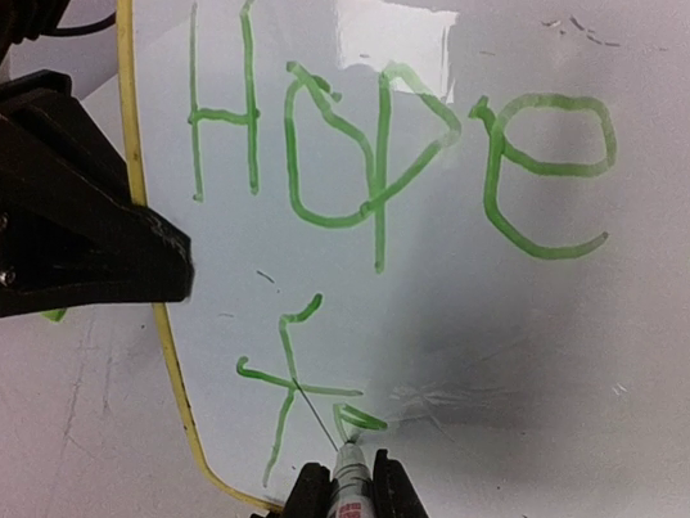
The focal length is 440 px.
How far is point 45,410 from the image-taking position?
23.1 cm

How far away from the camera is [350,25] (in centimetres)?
9.2

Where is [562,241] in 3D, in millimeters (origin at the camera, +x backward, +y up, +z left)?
(-97, 4, -52)

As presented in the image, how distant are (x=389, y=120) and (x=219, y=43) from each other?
0.049 metres

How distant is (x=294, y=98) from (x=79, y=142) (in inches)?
2.99

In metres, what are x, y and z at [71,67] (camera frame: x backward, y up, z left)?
(-0.486, 0.260, 0.373)

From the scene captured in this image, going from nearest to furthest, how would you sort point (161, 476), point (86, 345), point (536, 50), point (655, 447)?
point (536, 50) → point (655, 447) → point (161, 476) → point (86, 345)

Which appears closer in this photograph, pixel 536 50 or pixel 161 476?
pixel 536 50

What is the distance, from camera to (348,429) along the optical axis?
14.2 centimetres

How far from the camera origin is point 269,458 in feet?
0.536

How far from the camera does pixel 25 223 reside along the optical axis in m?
0.116

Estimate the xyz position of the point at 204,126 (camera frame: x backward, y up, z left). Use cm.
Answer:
(-11.3, 3.6, 3.8)

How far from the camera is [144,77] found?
0.112 m

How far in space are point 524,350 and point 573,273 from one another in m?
0.026

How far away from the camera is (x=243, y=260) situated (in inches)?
5.01

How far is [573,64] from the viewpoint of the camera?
0.262 feet

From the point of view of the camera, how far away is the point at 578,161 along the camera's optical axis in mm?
88

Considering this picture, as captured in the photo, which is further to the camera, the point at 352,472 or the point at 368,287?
the point at 368,287

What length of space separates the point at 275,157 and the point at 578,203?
0.075m

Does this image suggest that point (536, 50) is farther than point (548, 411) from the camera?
No

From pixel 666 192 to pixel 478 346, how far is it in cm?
6.3

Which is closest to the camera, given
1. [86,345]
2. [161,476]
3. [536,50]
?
[536,50]

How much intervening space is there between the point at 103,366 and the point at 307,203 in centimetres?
21.5
